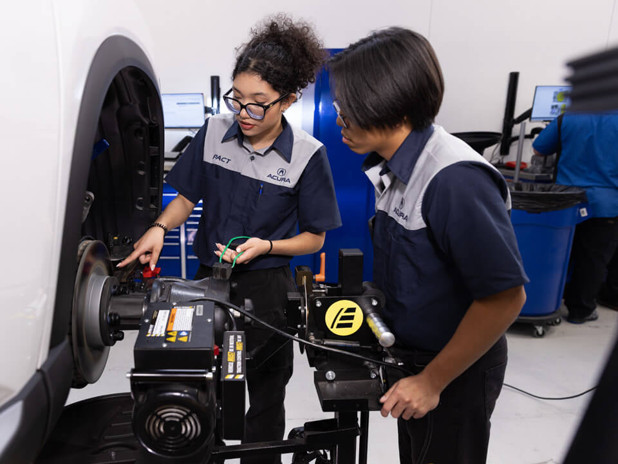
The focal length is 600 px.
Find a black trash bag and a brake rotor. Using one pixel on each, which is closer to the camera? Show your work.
Black trash bag: pixel (544, 196), depth ≈ 316.1 cm
Brake rotor: pixel (89, 311), depth ≈ 126.6 cm
Comparison: 126.6 < 316.1
Closer: brake rotor
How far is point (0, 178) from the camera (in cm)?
99.9
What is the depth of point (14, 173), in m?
1.016
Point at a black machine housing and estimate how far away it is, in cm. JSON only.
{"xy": [343, 332], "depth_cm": 127.4}
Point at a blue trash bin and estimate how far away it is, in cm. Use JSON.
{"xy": [545, 243], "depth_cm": 321.3}
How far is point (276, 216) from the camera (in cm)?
186.3
